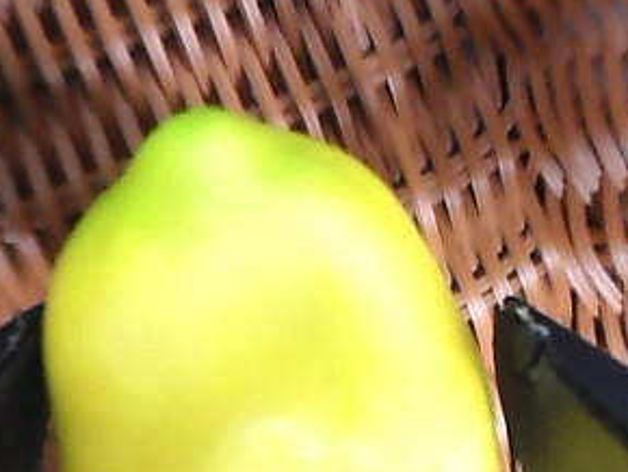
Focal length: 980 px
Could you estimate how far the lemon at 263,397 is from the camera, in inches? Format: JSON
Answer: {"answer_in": 4.3}
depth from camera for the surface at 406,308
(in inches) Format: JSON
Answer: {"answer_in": 4.6}
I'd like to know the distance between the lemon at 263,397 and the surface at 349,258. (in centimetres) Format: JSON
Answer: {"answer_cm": 1.9}
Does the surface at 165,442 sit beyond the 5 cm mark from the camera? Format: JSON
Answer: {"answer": true}
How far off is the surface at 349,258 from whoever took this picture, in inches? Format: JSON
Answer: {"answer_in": 4.5}
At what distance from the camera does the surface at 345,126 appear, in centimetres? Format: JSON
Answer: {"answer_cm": 16.5}
